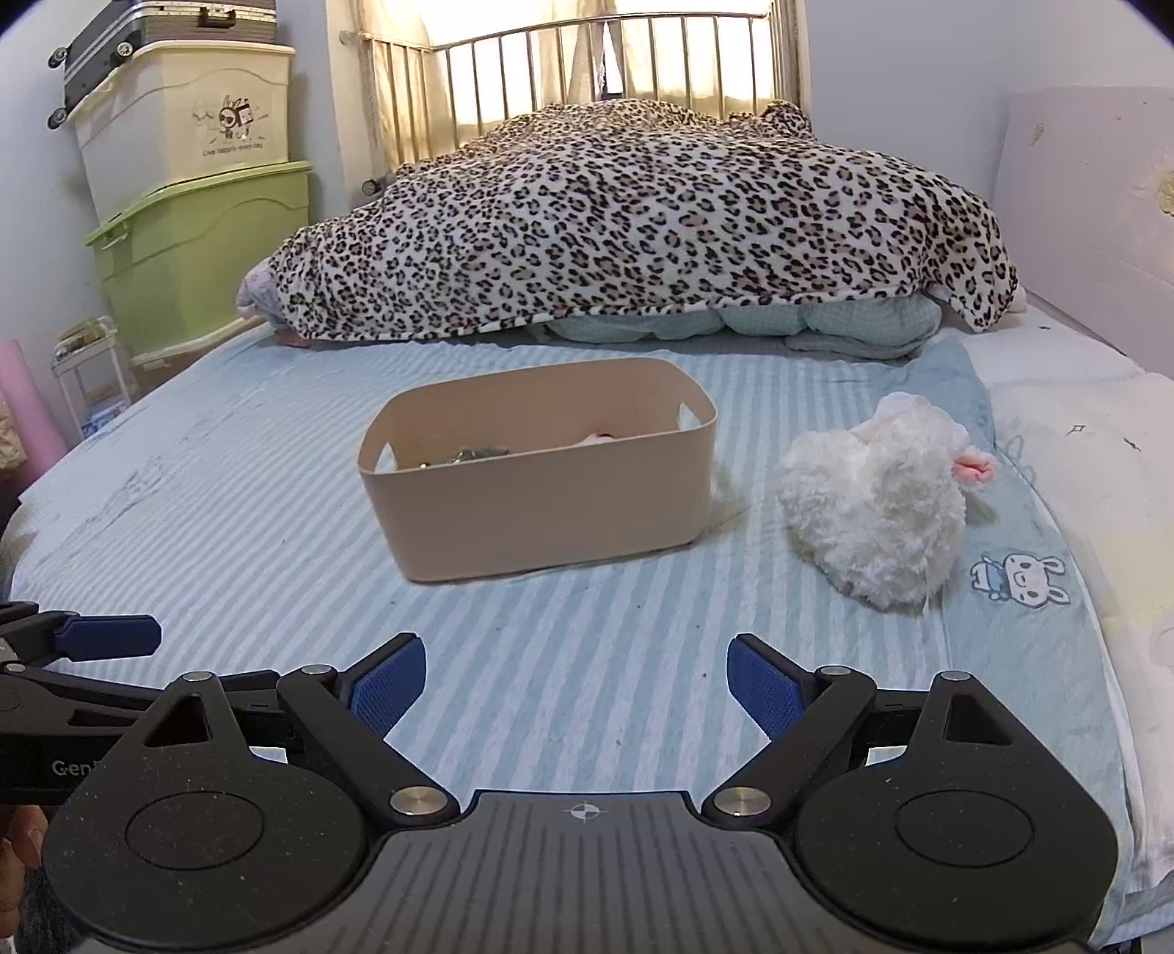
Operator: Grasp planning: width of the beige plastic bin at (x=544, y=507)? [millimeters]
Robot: 273 mm
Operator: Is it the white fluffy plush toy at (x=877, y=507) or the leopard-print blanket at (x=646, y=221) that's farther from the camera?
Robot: the leopard-print blanket
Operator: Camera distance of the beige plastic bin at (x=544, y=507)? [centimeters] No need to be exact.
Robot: 42 cm
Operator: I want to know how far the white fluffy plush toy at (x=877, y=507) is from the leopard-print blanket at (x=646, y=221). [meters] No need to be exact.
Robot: 0.62 m
